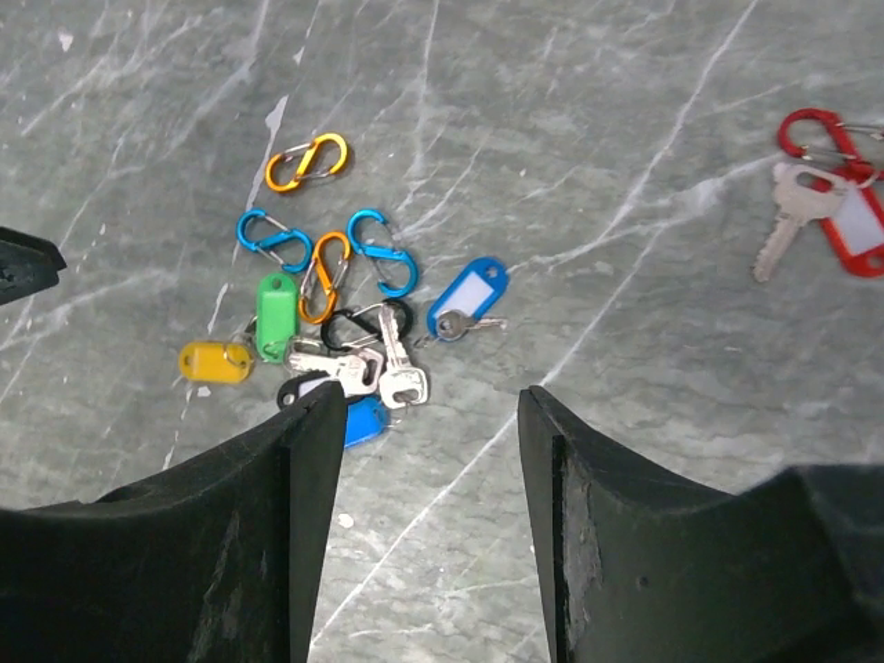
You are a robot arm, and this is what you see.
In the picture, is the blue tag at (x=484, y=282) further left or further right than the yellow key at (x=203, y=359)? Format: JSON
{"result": "right"}

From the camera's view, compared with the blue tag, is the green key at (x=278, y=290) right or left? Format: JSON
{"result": "left"}

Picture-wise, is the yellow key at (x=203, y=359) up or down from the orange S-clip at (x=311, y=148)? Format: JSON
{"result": "down"}

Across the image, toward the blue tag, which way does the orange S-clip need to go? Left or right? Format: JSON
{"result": "right"}

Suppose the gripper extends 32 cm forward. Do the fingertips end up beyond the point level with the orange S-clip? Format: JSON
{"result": true}

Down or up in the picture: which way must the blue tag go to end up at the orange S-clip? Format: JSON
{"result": "up"}

